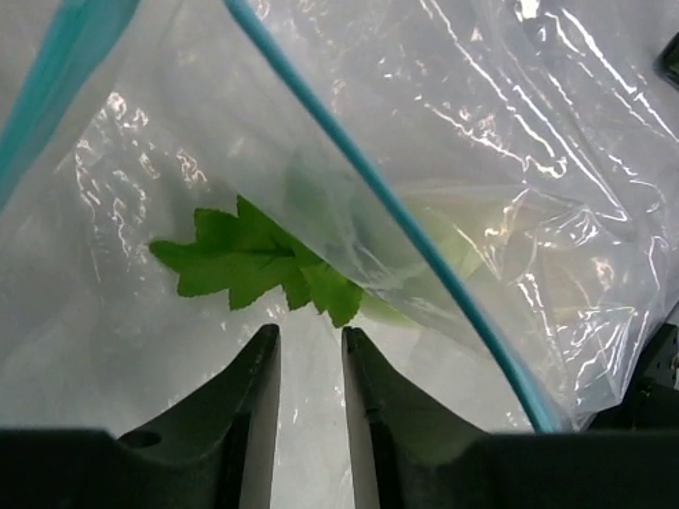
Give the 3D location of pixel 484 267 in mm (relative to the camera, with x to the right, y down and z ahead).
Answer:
(67, 6, 252)

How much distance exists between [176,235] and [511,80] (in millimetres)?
182

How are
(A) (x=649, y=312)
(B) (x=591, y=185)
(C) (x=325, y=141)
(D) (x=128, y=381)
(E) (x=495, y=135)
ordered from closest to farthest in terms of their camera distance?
(D) (x=128, y=381)
(C) (x=325, y=141)
(E) (x=495, y=135)
(B) (x=591, y=185)
(A) (x=649, y=312)

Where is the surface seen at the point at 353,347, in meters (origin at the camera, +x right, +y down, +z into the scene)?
(0.003, 0.021, 0.123)

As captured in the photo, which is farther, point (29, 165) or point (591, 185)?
point (591, 185)

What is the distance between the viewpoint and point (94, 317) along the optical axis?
137mm

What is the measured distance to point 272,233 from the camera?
0.544 ft

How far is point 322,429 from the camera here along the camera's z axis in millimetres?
200

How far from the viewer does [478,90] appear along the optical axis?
0.777ft

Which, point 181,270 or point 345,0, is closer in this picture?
point 181,270

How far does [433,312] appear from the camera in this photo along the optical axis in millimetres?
231

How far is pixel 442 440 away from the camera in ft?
0.24

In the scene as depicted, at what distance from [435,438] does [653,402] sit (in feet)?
1.35

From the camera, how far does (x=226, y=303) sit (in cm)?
16.3

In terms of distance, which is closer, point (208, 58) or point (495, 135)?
point (208, 58)

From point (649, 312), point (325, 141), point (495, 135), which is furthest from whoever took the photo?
point (649, 312)

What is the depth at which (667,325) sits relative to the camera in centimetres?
48.0

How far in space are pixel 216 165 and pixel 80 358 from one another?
0.06m

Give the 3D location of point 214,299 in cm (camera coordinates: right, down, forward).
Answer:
(-3.8, 1.4, 16.0)

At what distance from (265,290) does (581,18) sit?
25.0 centimetres

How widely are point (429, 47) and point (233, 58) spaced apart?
0.09 m

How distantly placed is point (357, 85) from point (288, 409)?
0.380ft

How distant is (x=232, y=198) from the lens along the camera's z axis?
0.16 meters
